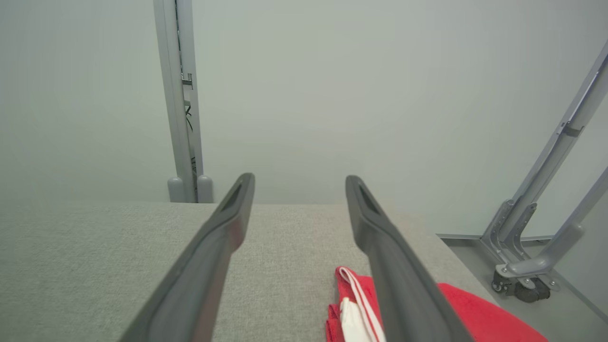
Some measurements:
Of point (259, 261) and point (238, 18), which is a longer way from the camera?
point (238, 18)
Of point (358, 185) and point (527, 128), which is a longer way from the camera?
point (527, 128)
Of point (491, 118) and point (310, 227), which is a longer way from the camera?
point (491, 118)
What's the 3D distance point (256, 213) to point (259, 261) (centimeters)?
10
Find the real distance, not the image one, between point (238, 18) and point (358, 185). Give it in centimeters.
50
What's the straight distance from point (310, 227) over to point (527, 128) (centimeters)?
78
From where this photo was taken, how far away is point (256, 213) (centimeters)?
36
